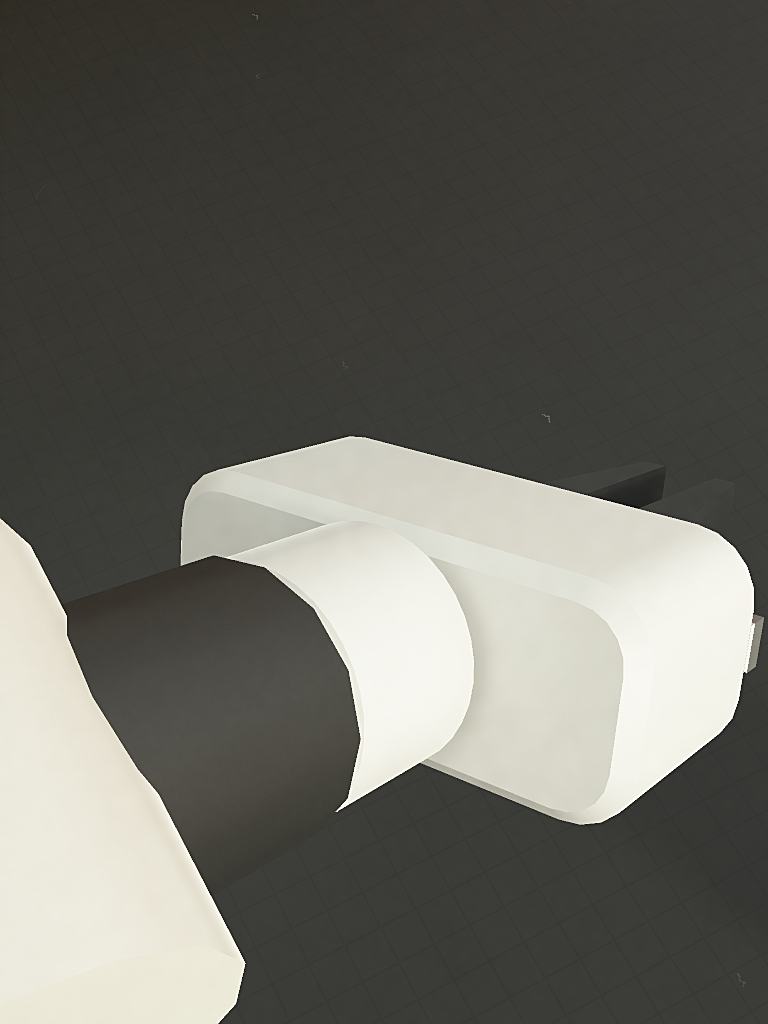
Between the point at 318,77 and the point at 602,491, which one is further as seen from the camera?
the point at 318,77

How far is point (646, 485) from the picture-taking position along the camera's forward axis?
38.9 cm

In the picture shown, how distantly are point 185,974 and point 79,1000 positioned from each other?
1.7cm

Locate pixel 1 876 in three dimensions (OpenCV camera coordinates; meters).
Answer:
(-0.044, 0.042, 0.161)

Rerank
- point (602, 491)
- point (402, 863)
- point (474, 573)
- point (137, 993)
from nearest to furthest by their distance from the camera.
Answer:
point (137, 993)
point (474, 573)
point (602, 491)
point (402, 863)

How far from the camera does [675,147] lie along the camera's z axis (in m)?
0.630

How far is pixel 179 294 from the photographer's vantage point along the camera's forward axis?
59.1 centimetres

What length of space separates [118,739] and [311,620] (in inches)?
1.85

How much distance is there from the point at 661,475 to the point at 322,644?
0.189 meters

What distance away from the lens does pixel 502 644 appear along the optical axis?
0.262m

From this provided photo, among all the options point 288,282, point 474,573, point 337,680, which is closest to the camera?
point 337,680

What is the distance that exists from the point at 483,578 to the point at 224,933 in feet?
0.319

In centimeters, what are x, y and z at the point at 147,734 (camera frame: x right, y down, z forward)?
(-3.3, 3.1, 19.9)

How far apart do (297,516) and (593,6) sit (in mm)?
482

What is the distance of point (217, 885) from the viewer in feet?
0.722

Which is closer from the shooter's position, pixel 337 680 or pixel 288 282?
pixel 337 680

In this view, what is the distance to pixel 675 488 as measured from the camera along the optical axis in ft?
1.749

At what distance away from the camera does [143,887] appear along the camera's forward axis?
6.73 inches

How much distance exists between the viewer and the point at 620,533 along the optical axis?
0.915 ft

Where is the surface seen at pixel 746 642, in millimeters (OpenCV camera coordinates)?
(74, 27, 287)

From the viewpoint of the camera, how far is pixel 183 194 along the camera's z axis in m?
0.622
